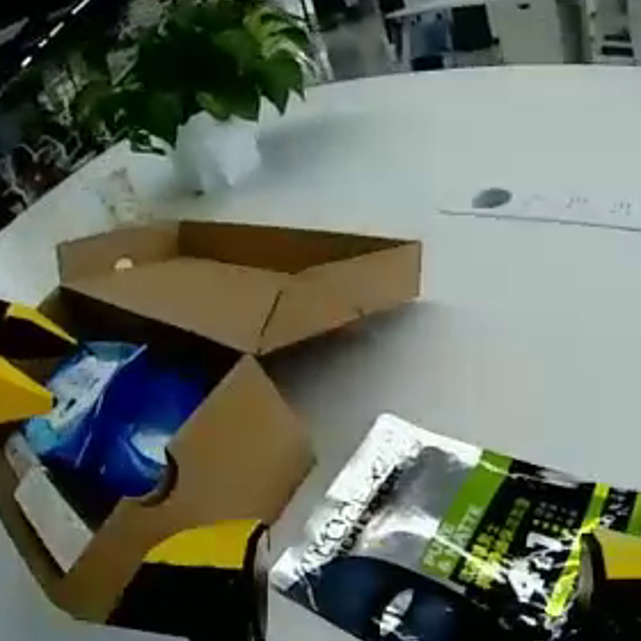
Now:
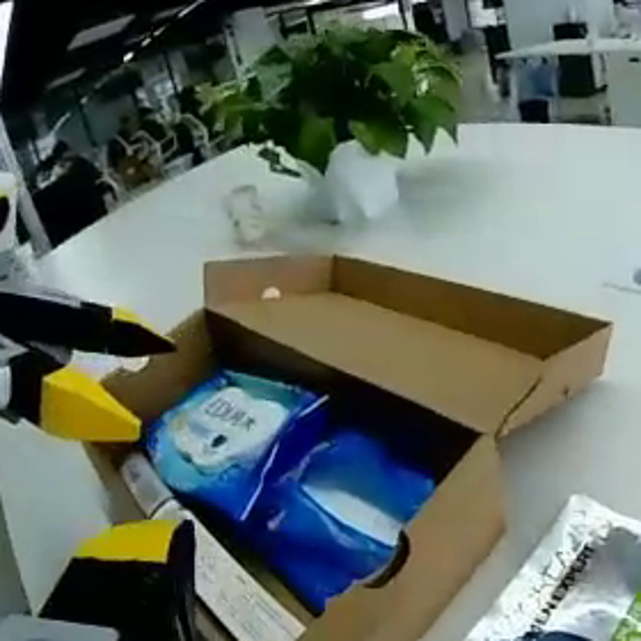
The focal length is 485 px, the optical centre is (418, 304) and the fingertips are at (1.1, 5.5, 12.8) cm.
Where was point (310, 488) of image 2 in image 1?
[129, 431]
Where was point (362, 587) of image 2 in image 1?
[136, 504]
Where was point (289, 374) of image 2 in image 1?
[122, 332]
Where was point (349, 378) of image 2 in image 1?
[157, 324]
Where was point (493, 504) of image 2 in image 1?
[285, 429]
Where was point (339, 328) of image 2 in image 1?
[165, 283]
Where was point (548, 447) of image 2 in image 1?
[361, 373]
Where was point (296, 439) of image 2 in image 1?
[120, 388]
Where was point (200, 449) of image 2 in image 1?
[57, 414]
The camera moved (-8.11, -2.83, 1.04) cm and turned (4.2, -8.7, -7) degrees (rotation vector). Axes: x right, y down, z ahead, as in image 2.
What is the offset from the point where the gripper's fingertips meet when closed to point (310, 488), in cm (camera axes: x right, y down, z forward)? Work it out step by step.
Match in image 1: (129, 431)
Lens distortion: too large to triangulate
Estimated depth: about 24.7 cm
Right of the camera: about -5.9 cm
Down from the camera: about 10.1 cm
Offset = (right, down, depth) - fingertips = (-5.9, 10.1, 24.7) - (1.1, 5.5, 12.8) = (-7.0, 4.6, 11.9) cm
Would closing now pinch that exact spot? no
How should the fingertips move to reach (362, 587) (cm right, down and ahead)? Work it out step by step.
Match in image 1: (136, 504)
Lens distortion: too large to triangulate
Estimated depth: about 16.4 cm
Right of the camera: about -2.2 cm
Down from the camera: about 10.9 cm
Offset = (right, down, depth) - fingertips = (-2.2, 10.9, 16.4) - (1.1, 5.5, 12.8) = (-3.3, 5.4, 3.6) cm
Would closing now pinch that exact spot? no
